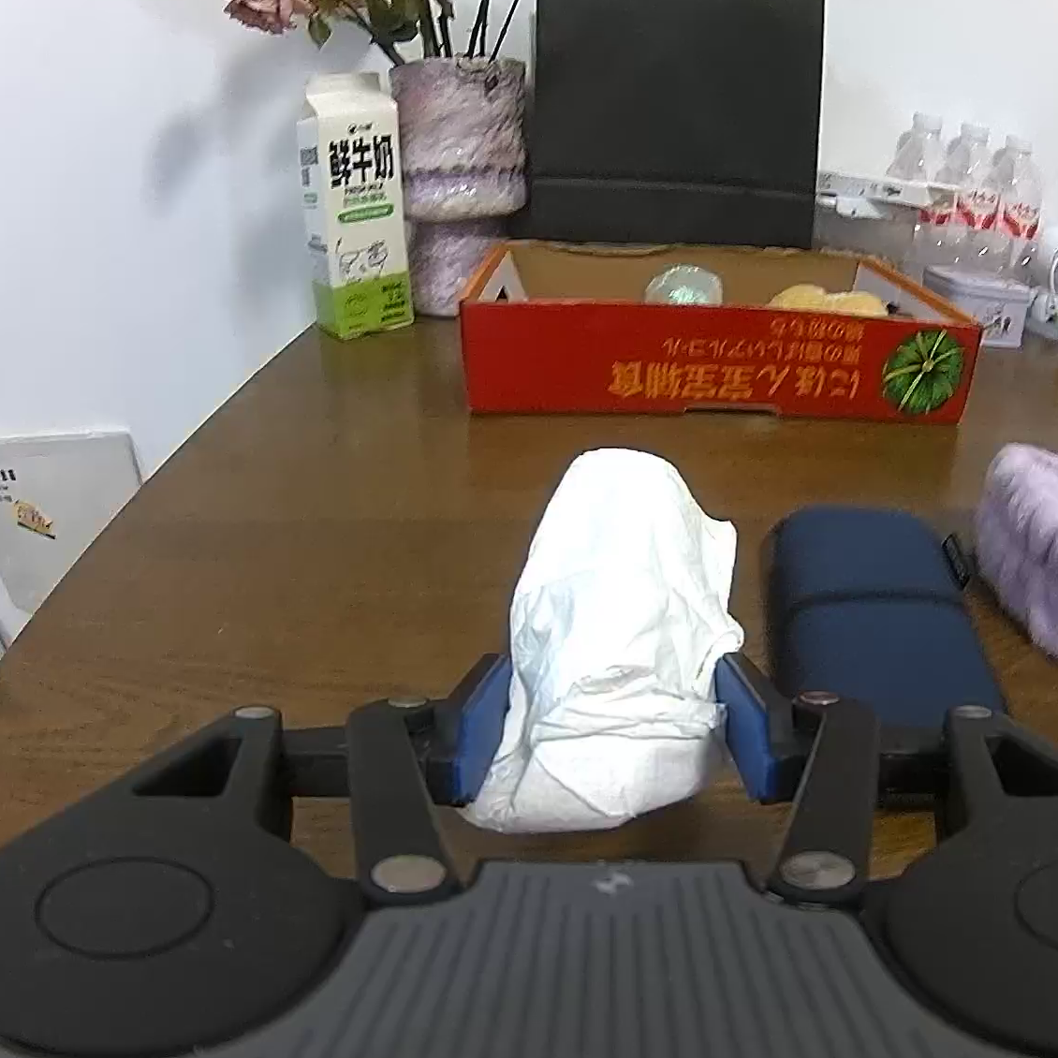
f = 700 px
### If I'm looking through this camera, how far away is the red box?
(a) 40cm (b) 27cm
(a) 40cm

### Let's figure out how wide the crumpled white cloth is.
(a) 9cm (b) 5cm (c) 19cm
(b) 5cm

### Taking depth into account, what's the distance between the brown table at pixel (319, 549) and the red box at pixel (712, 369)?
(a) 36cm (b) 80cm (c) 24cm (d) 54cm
(c) 24cm

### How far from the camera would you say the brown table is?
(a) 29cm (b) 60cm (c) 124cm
(a) 29cm

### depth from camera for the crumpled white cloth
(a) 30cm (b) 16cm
(b) 16cm

